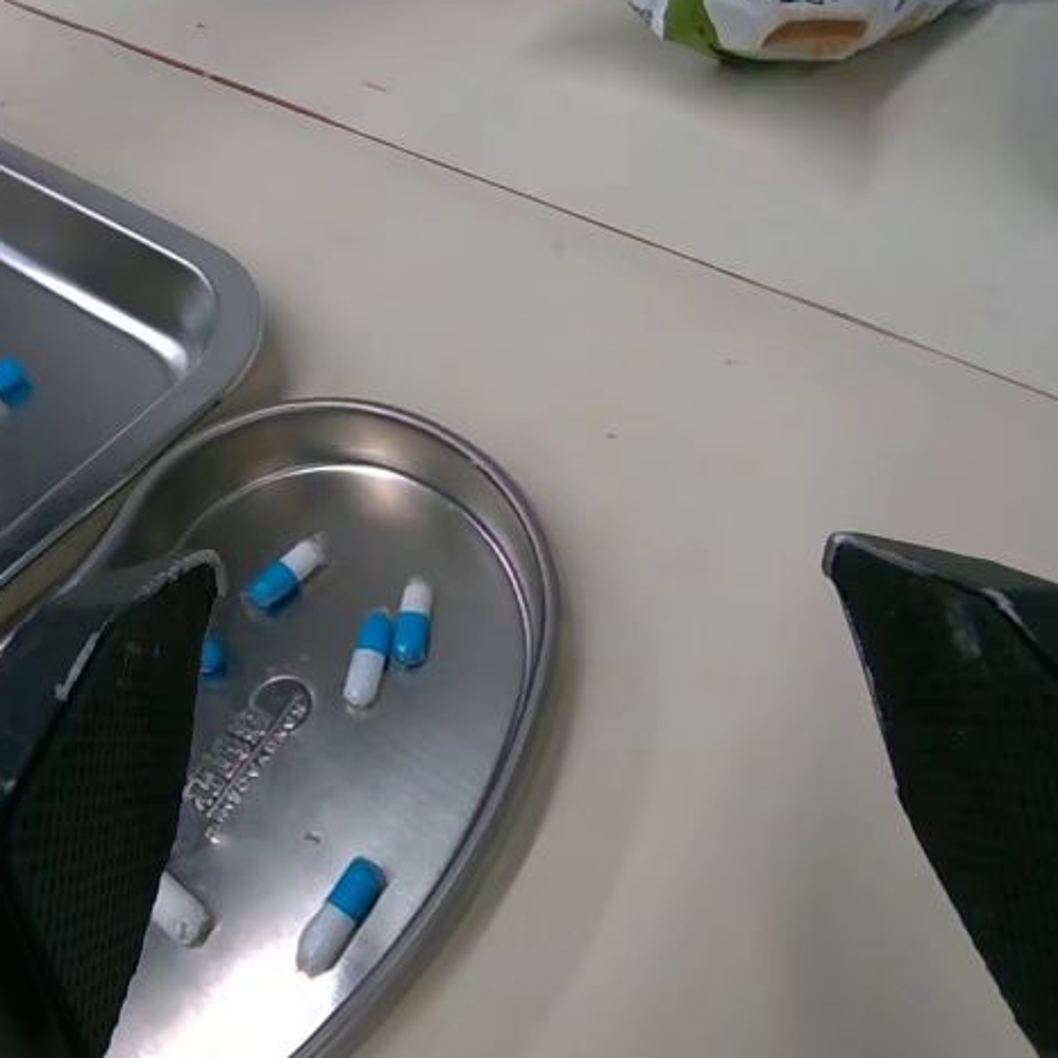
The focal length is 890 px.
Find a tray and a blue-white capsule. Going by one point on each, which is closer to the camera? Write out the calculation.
Tray: pixel (130, 321), depth ~ 27.4 cm
Blue-white capsule: pixel (412, 625), depth ~ 20.1 cm
Comparison: 20.1 < 27.4
Answer: blue-white capsule
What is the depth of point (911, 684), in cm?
8.5
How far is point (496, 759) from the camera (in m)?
0.18
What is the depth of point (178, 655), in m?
0.09
